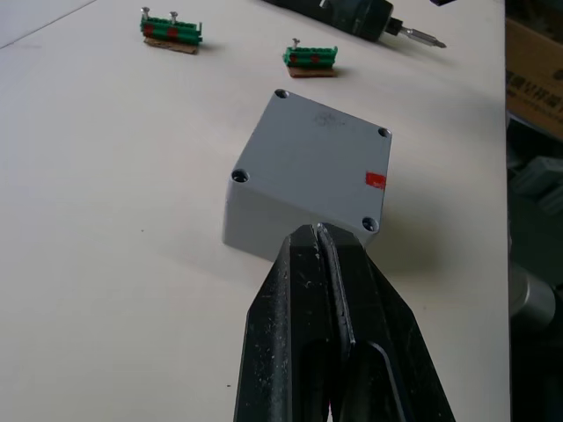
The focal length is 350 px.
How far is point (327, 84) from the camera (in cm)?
31.1
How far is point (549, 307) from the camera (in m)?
0.348
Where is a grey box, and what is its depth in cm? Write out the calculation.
Position in the image: (313, 162)
Endpoints: (237, 161), (381, 212)
Apparent size = sqrt((381 - 237)**2 + (212 - 161)**2) = 153 px
Actual size ~ 7.3 cm
Distance from the camera = focal length * actual size / apparent size = 350 * 7.3 / 153 = 16.7 cm
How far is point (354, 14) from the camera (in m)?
0.353
